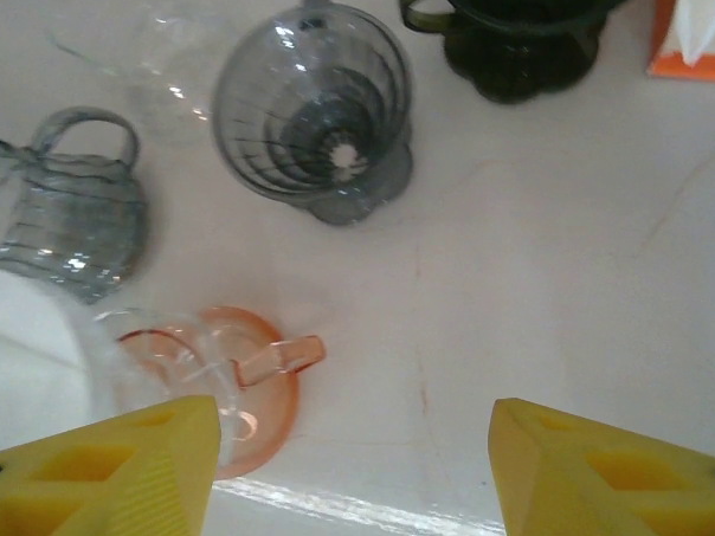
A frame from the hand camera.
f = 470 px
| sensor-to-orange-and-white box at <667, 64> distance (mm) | 265 |
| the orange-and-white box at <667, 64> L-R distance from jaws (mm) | 180 to the right |
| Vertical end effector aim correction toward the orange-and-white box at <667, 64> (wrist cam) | up |
